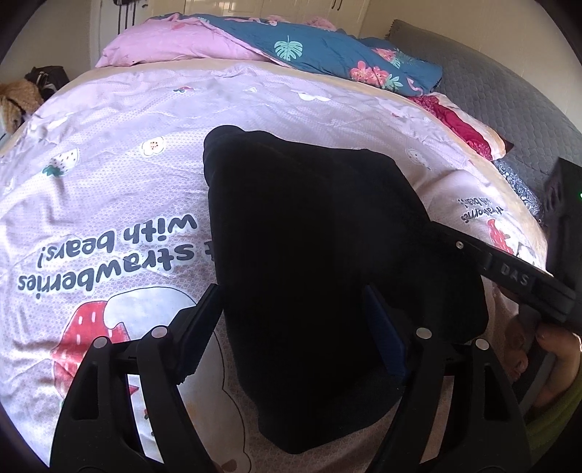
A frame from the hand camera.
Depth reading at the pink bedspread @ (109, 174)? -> 7.4 inches
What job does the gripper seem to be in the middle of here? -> It seems to be handling or folding a piece of clothing laid out on a bed.
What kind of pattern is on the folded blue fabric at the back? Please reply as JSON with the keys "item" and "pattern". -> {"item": "folded blue fabric", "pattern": "pink flowers and pale green leaves"}
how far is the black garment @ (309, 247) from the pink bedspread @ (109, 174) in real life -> 9.3 inches
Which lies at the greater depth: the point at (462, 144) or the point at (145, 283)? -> The point at (462, 144)
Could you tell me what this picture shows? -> A black gripper reaches toward a dark garment spread on a pale printed bed sheet, with a hand holding another black device at the right and folded colourful bedding behind.
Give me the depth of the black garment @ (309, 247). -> 5.2 inches
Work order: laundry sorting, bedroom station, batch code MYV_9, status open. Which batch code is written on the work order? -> MYV_9
